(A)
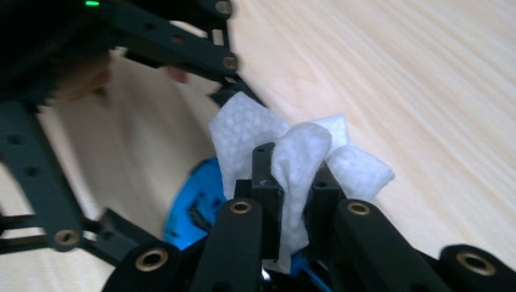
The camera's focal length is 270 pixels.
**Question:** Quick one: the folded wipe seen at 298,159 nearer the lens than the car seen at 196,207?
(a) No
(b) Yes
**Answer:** (b) Yes

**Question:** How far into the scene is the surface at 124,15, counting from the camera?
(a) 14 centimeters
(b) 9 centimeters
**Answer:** (b) 9 centimeters

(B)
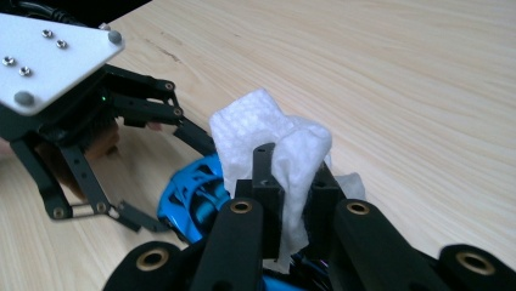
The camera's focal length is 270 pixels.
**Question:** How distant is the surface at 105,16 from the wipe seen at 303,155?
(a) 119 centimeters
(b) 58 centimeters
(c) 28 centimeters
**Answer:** (b) 58 centimeters

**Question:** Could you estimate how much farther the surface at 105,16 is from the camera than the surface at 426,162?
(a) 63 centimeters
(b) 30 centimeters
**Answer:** (b) 30 centimeters

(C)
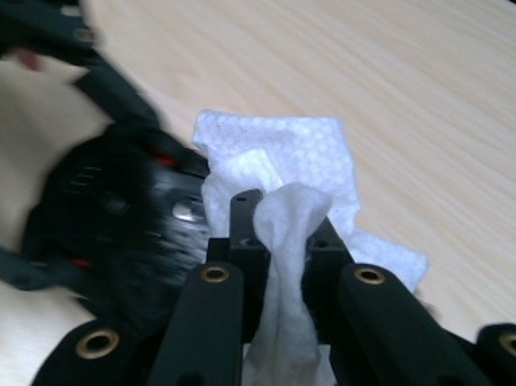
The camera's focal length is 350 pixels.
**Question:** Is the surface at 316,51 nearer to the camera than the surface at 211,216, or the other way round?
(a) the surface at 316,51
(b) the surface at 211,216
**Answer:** (b) the surface at 211,216

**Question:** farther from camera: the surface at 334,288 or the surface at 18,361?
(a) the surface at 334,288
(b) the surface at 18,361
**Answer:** (b) the surface at 18,361

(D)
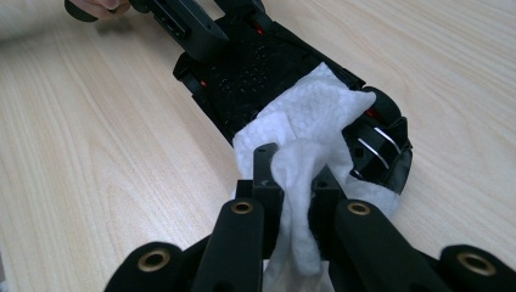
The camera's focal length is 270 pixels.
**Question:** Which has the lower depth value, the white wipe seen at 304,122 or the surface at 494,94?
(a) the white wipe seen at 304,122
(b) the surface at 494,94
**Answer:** (a) the white wipe seen at 304,122

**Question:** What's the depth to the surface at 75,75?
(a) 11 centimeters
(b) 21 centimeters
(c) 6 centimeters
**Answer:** (b) 21 centimeters

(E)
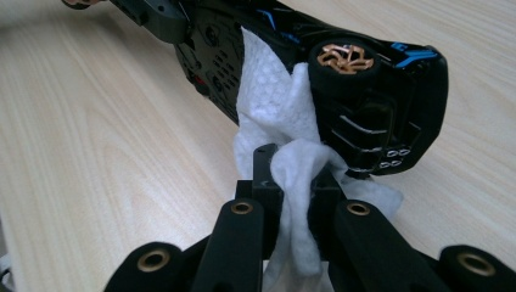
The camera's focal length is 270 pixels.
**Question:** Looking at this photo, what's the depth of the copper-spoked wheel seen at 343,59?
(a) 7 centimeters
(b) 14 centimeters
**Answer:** (a) 7 centimeters

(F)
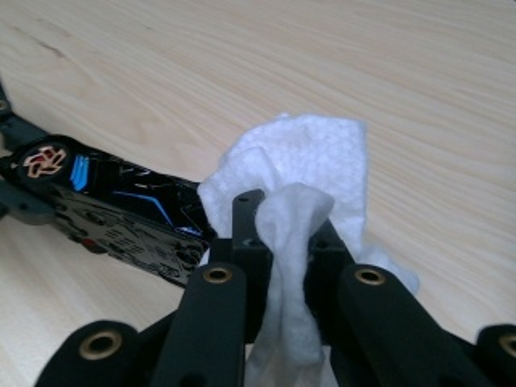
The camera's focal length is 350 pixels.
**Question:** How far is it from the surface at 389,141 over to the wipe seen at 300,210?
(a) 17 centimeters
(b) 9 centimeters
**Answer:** (a) 17 centimeters

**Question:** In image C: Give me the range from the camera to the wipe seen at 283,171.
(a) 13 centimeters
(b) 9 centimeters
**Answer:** (b) 9 centimeters

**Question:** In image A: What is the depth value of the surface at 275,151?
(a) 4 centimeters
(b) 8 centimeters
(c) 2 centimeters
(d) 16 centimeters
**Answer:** (b) 8 centimeters

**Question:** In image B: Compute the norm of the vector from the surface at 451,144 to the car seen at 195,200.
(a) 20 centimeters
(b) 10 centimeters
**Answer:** (a) 20 centimeters

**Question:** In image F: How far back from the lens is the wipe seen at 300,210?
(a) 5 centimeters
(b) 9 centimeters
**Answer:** (b) 9 centimeters

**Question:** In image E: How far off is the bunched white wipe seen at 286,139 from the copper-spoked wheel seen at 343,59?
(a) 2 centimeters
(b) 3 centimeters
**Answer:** (b) 3 centimeters

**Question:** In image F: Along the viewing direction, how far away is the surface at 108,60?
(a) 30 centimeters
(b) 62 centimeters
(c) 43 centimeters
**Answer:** (a) 30 centimeters

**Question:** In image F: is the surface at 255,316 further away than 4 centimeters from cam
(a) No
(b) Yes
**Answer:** (b) Yes

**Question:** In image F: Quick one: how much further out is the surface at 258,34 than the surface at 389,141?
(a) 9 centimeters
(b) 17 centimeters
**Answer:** (a) 9 centimeters

